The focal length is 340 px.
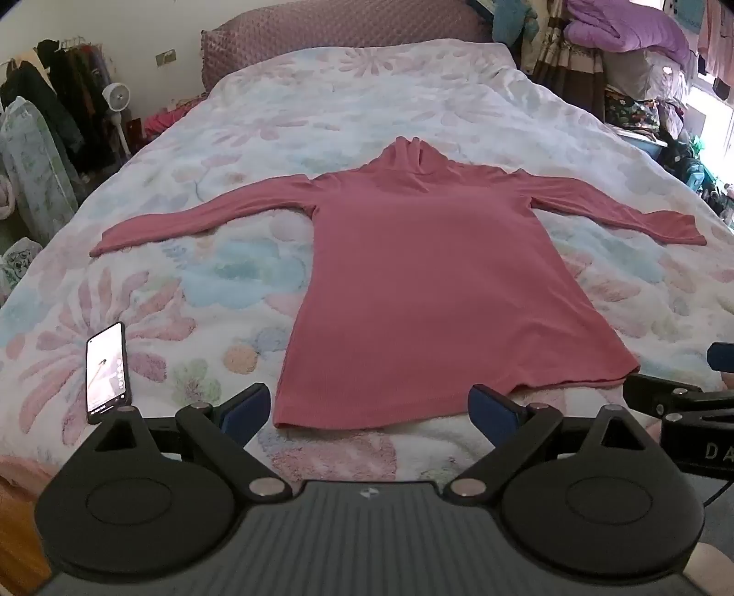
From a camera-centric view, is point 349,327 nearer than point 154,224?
Yes

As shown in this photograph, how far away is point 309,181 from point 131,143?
7.954 feet

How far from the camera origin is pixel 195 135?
1010 millimetres

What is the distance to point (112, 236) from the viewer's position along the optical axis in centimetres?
53.7

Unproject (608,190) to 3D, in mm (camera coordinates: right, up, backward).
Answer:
(546, 258, -594)

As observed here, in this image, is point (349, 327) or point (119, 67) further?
point (119, 67)

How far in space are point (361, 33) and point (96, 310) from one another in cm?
205.4

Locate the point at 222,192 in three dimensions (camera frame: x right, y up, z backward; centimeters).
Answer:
(-29.9, 23.5, -64.2)

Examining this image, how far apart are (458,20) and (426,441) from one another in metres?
2.333

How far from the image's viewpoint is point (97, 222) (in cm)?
63.6

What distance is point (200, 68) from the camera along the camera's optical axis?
185.6 cm

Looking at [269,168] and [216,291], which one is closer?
[216,291]

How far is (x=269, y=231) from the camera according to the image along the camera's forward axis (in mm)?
512

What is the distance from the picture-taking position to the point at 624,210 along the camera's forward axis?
0.547 metres

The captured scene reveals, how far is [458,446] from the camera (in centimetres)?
27.0

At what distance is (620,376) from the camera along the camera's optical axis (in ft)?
0.959

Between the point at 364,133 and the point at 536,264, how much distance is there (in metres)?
0.612

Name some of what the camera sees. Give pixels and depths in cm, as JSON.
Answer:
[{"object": "fluffy white floral blanket", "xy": [192, 284], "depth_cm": 42.5}, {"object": "pink headboard", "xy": [339, 32], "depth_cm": 158.3}, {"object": "phone", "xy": [106, 372], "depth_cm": 33.6}]
